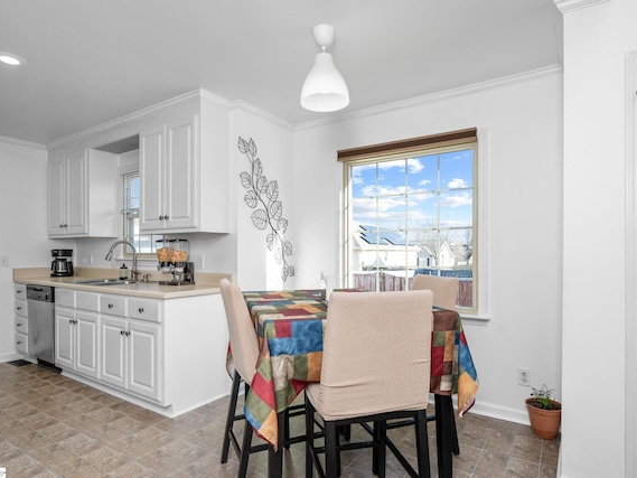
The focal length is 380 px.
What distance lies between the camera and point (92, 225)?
4.19 metres

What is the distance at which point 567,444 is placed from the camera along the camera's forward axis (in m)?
1.82

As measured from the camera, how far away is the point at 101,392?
3.31m

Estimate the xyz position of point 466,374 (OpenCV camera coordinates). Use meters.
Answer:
(0.69, 0.63, 1.77)

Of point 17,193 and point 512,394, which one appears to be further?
point 17,193

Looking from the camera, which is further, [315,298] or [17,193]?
[17,193]

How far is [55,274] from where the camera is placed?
4.56m

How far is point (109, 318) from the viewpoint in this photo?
125 inches

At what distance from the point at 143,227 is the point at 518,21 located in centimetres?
325

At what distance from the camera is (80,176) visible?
14.0 feet

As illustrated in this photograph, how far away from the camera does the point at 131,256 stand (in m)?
4.29

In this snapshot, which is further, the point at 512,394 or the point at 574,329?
the point at 512,394

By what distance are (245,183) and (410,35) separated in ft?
5.95

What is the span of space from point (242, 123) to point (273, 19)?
1.38 meters

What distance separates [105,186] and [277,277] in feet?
7.34

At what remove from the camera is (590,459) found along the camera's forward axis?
1.76 m

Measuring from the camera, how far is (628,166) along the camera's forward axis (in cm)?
170

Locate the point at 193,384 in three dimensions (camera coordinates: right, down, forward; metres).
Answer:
(-0.96, 1.11, 2.97)

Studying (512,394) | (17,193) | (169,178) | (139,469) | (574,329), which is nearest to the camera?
(574,329)

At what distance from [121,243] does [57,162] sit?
4.56ft

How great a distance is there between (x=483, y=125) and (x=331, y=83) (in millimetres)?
1526

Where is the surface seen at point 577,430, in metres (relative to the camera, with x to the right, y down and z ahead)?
(1.24, 0.92, 1.79)

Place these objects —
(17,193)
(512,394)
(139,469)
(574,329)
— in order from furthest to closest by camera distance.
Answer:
1. (17,193)
2. (512,394)
3. (139,469)
4. (574,329)
